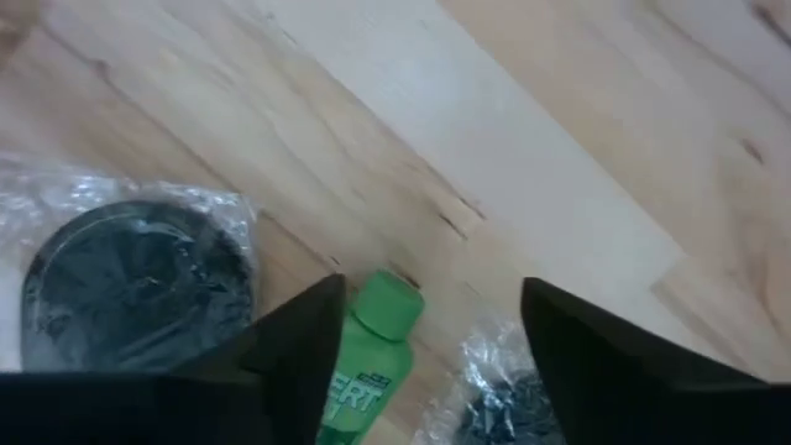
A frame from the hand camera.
To drag a selection box from the center of the round dark grey puck at (139,289) to the center of the green bottle at (375,356) in top-origin pixel coordinates, would the y displacement be negative or positive? Return JSON.
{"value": "positive"}
Scanning the photo from the right edge inward, does the round dark grey puck at (139,289) show up earlier than the green bottle at (375,356)? Return JSON.
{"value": "no"}
Which half of a mirrored copy of this photo contains the round dark grey puck at (139,289), right or left? Return JSON.
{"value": "right"}
